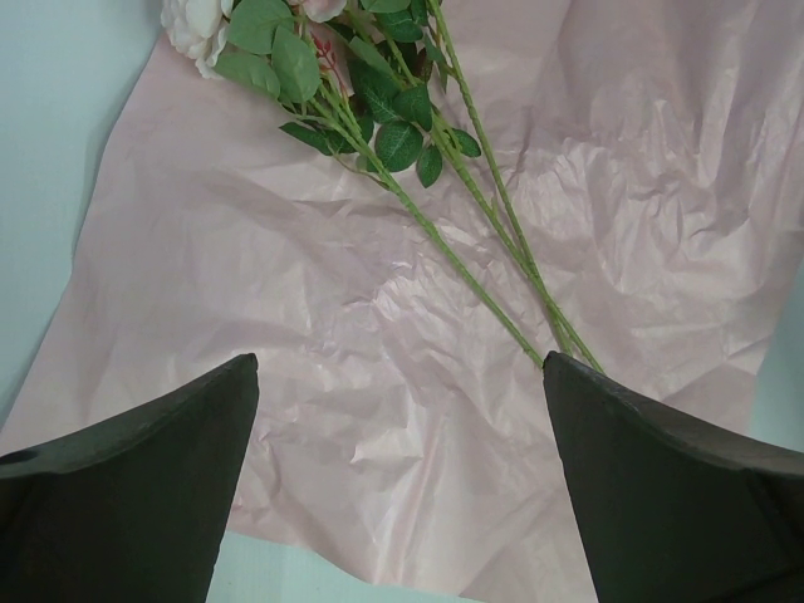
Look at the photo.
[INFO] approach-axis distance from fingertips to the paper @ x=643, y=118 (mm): 299
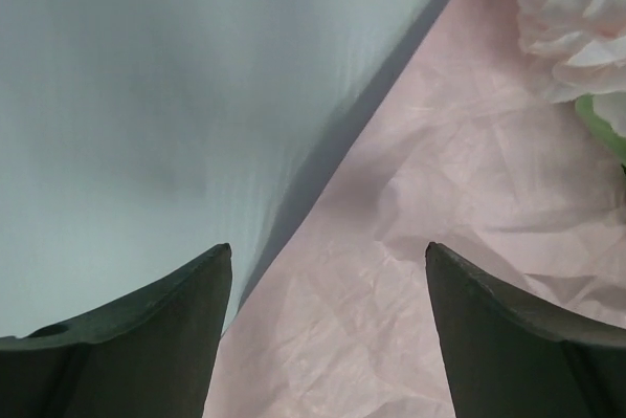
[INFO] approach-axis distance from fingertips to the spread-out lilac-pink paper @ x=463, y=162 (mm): 39
